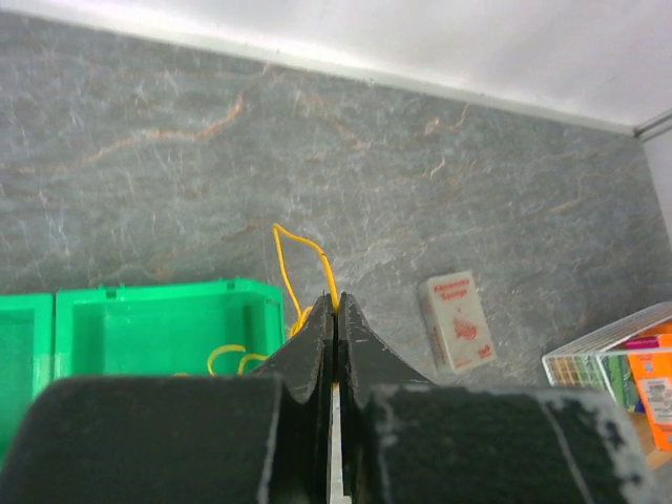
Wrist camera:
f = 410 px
Prompt: Less than 0.4 m between the lens and the surface at (627, 162)? Yes or no?
Response: no

Prompt: So how far is the surface at (267, 124) from the surface at (51, 55), in meters? A rough figure will do. Number only.
Response: 0.22

Prompt: At what distance from the camera does the surface at (160, 95) appear, in meters? A rough figure will do. Number only.
Response: 0.44

Prompt: Depth order question: does the surface at (469, 41) come after the surface at (51, 55) going away from the camera? Yes or no?
Response: yes

Prompt: how far away is the surface at (469, 41) from the surface at (631, 135)
Use meters. A rough figure will do. Number only.
Response: 0.45

Prompt: Distance of the surface at (40, 234) relative to the surface at (627, 162), in meters? A rough figure will do. Number only.
Response: 0.89

Prompt: What's the z-distance of the surface at (631, 135) from the camera, in meters? A rough figure will do. Number only.
Response: 0.78

